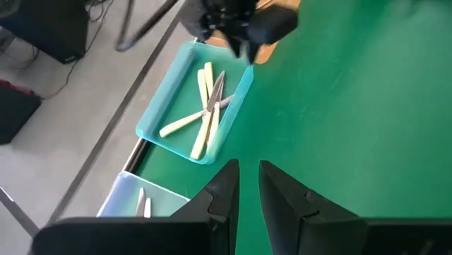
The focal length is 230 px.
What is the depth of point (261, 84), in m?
0.52
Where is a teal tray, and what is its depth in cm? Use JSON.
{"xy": [174, 103], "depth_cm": 57.1}
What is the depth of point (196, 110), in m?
0.55
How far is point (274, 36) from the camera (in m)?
0.27
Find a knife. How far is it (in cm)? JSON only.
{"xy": [198, 146], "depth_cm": 49.6}
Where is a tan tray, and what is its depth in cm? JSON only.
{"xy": [215, 42], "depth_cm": 53.2}
